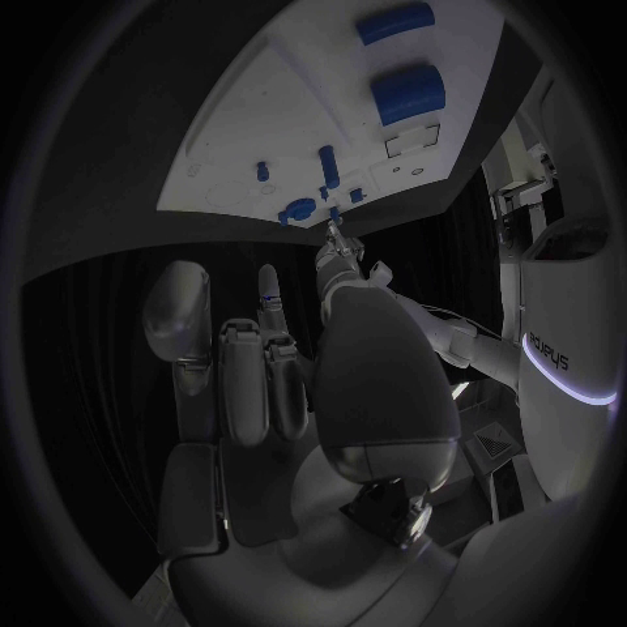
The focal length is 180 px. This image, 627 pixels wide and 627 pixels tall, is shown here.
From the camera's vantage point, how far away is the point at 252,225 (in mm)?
376

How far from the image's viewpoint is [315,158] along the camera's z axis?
0.583 ft

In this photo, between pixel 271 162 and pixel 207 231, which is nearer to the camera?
pixel 271 162

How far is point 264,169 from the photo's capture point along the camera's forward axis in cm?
16.1

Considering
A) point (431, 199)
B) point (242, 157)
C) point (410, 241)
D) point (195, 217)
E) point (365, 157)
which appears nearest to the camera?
point (242, 157)

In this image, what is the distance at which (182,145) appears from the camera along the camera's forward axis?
11.0 centimetres

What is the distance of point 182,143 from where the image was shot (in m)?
0.110

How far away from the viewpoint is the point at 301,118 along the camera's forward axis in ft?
0.381

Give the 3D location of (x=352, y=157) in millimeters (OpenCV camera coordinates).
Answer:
(61, -176, 208)

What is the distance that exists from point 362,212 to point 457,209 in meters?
1.232

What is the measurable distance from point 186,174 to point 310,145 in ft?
0.459

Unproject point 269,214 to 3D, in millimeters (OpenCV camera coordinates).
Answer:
(-82, -162, 339)

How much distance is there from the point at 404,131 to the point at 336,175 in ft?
0.294

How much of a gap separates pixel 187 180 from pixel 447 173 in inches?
17.80

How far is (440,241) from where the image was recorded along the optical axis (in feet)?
3.892

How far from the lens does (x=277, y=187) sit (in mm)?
246

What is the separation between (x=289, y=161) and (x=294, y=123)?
5.3 centimetres

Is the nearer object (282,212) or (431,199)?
(282,212)

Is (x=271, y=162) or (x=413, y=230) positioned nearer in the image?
(x=271, y=162)

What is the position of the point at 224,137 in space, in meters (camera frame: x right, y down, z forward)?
(-0.072, -0.119, 0.110)

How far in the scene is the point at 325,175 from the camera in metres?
0.168

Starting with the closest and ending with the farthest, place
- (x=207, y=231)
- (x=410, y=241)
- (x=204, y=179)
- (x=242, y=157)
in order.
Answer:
(x=242, y=157)
(x=204, y=179)
(x=207, y=231)
(x=410, y=241)

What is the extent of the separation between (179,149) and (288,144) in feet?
0.358
